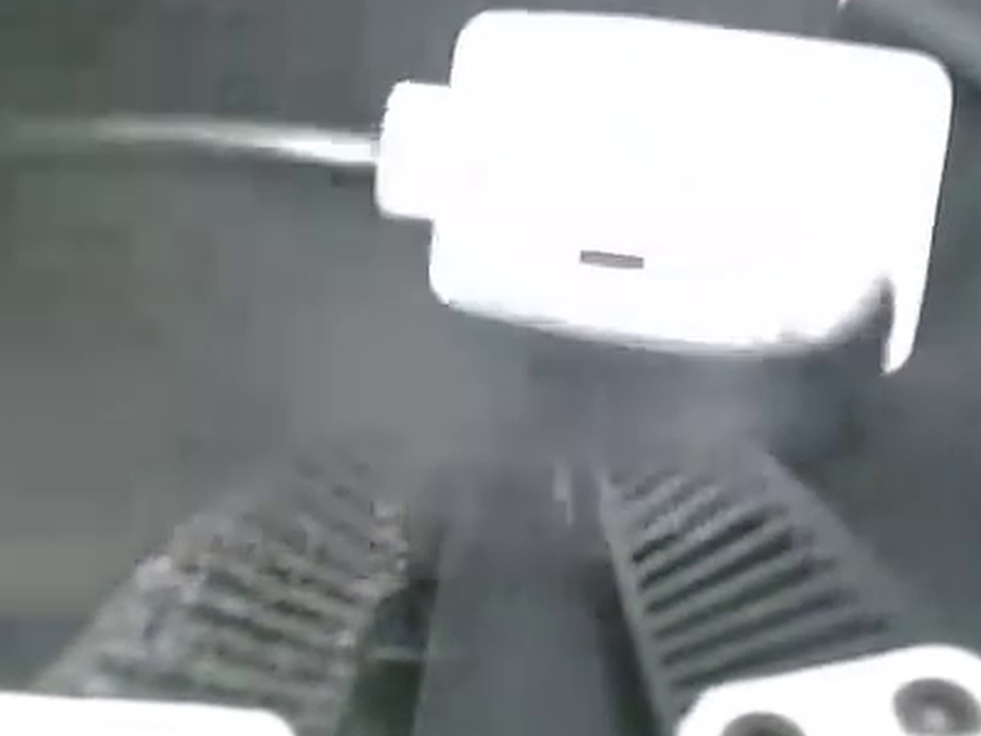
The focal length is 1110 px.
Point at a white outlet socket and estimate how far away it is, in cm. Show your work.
Pixel: (670, 177)
Endpoints: (640, 343), (677, 24)
Apparent size = sqrt((677 - 640)**2 + (343 - 24)**2) = 321 px
Physical size ~ 3.4 cm
Depth = focal length * physical size / apparent size = 1110 * 3.4 / 321 = 11.8 cm
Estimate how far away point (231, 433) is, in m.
0.129
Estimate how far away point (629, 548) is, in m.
0.096
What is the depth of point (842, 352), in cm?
12.8
